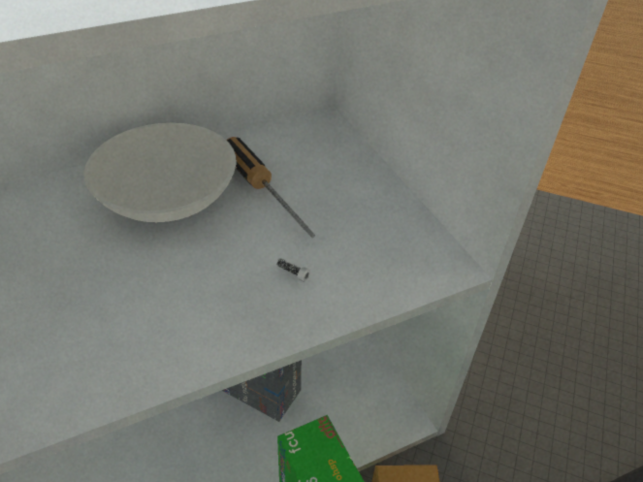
ok so the bolt at [294, 269] and pixel [337, 369], which one is further away from the camera in this shot
Answer in a sentence.
Between the bolt at [294, 269] and pixel [337, 369], the one lying at greater depth is pixel [337, 369].
i need the depth for the screwdriver at [259, 175]
Answer in a sentence.
Seen from the camera, the screwdriver at [259, 175] lies at a depth of 0.442 m.
what is distance between the bowl at [160, 171] and the screwdriver at [259, 175]
Answer in a sentence.
Measured point to point, the bowl at [160, 171] and the screwdriver at [259, 175] are 0.082 m apart.
Estimate how far from the lens the bowl at [160, 171] is. Answer in a sentence.
From the lens, the bowl at [160, 171] is about 0.460 m away.
